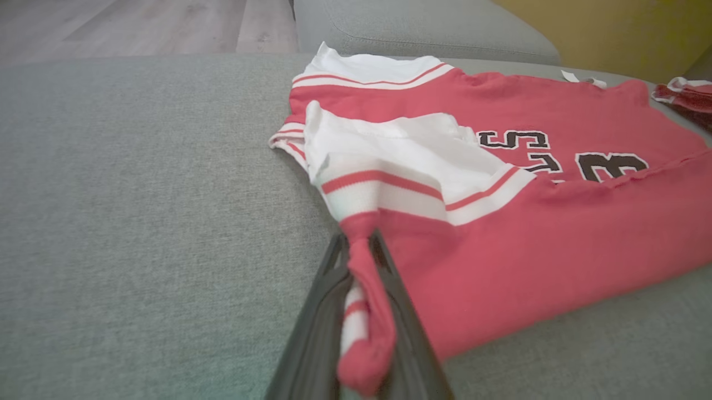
In terms of distance from the camera, does the point at (222, 108) exceed the point at (374, 245)?
Yes
The point at (153, 195) is it farther from camera than the point at (113, 143)?
No
How far back from the lens is the point at (104, 126)?
Approx. 182 mm
Camera-to-point at (195, 118) range?
Approx. 195 mm
How far does the point at (216, 75) lie from the point of view of this shot?
Approx. 246 mm
